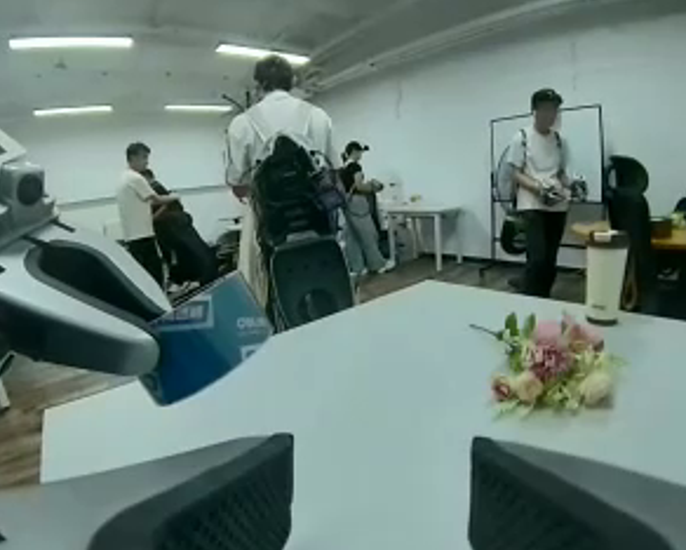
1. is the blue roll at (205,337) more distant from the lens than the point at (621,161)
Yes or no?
No
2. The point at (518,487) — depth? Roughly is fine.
About 7 centimetres
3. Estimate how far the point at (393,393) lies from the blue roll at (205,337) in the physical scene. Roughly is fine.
About 37 centimetres
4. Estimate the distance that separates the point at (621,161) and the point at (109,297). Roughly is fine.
About 173 centimetres
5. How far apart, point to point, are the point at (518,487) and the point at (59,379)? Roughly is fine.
About 329 centimetres
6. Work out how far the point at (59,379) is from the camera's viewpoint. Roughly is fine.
About 235 centimetres
